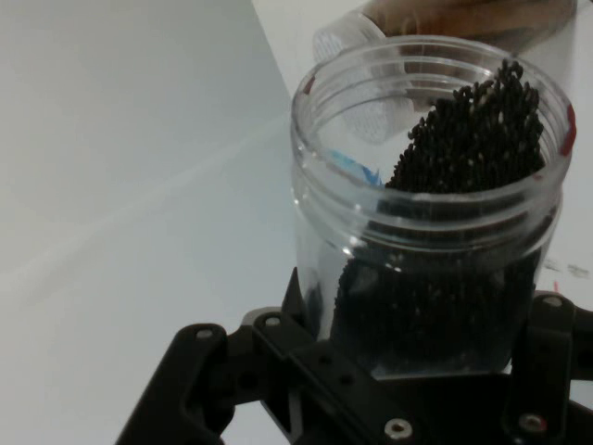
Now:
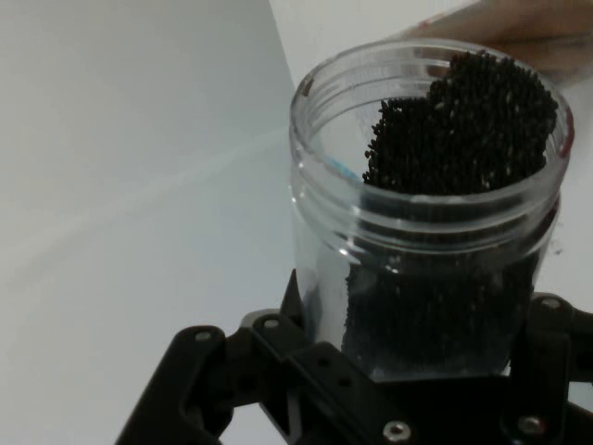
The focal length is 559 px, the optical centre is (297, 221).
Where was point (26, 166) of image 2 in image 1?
[28, 186]
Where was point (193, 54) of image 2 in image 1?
[180, 57]
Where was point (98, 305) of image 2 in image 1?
[114, 316]
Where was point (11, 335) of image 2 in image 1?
[32, 353]
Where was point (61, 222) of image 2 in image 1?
[69, 238]
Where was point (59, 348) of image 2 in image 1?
[80, 361]
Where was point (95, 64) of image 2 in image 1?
[85, 78]
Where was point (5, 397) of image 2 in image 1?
[31, 415]
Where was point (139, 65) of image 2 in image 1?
[128, 74]
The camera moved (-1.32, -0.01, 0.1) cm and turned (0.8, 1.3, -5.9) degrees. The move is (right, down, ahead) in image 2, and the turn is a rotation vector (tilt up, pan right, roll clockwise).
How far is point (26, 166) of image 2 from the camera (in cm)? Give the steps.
In image 1: (28, 186)
Lens distortion: small
Without the rotation = (28, 186) rotated by (-0.8, -1.3, 5.9) degrees = (17, 165)
Parallax in x = 17 - 26 = -9 px, too small to triangulate
Depth ~ 78.5 cm
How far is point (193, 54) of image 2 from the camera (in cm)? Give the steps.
In image 1: (180, 57)
Lens distortion: small
Without the rotation = (180, 57) rotated by (-0.8, -1.3, 5.9) degrees = (184, 53)
Parallax in x = 184 - 193 = -9 px, too small to triangulate
Depth ~ 86.7 cm
